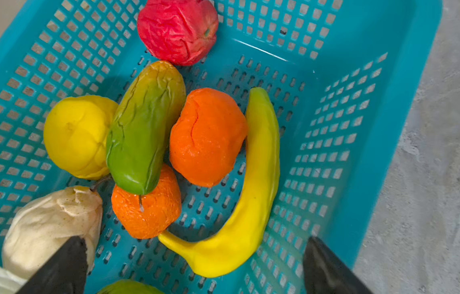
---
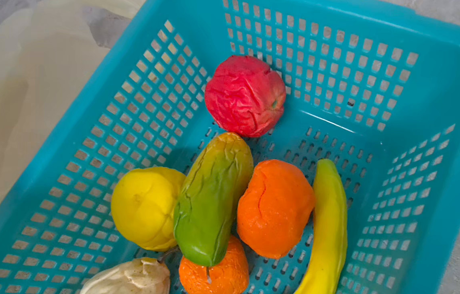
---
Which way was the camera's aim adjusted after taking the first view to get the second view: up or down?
up
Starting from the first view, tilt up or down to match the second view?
up
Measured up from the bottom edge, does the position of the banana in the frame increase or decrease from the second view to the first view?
increase
